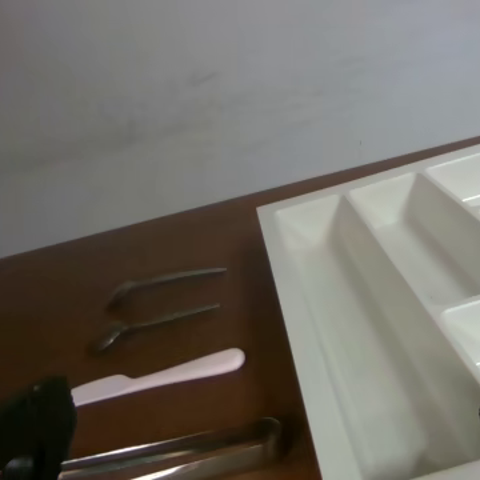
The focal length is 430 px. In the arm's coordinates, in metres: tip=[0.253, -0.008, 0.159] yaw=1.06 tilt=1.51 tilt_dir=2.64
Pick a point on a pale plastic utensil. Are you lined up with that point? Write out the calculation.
Pale plastic utensil: pixel (222, 362)
Where the gripper would land if it went straight down: below the picture
Offset right in the picture ≈ -0.086 m
Offset up in the picture ≈ 0.184 m
Picture right, in the arm's axes = (cos(yaw), sin(yaw)) = (cos(1.06), sin(1.06)) = (0.489, 0.872)
Picture up, in the arm's axes = (-sin(yaw), cos(yaw)) = (-0.872, 0.489)
Move = offset right × picture right + offset up × picture up = -0.086 × (0.489, 0.872) + 0.184 × (-0.872, 0.489) = (-0.203, 0.015) m
New position = tip + move = (0.253, -0.008) + (-0.203, 0.015) = (0.050, 0.007) m
Distance to move = √((-0.203)² + 0.015²) = 0.204 m
Lined up (within 0.02 m)? 0.204 ≥ 0.02, so no
